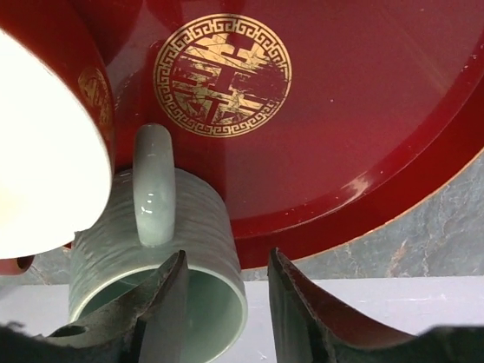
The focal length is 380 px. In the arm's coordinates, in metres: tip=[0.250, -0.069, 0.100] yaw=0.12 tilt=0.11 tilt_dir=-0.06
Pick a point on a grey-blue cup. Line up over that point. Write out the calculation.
Grey-blue cup: at (123, 252)
Where the gripper would land: (208, 108)
Offset right in the image ≈ -0.048 m
Offset up in the image ≈ -0.029 m
Image right, in the arm's axes = (cos(yaw), sin(yaw)) = (cos(0.12), sin(0.12)) = (0.993, 0.120)
Image up, in the arm's axes = (-sin(yaw), cos(yaw)) = (-0.120, 0.993)
Move = offset right * image right + offset up * image up = -0.048 * (0.993, 0.120) + (-0.029) * (-0.120, 0.993) = (-0.044, -0.035) m
New position = tip + move = (0.250, -0.069) + (-0.044, -0.035) = (0.206, -0.104) m
Length of the move = sqrt((-0.044)^2 + (-0.035)^2) = 0.056 m
Lined up before the move (within 0.02 m)? 0.056 >= 0.02, so no
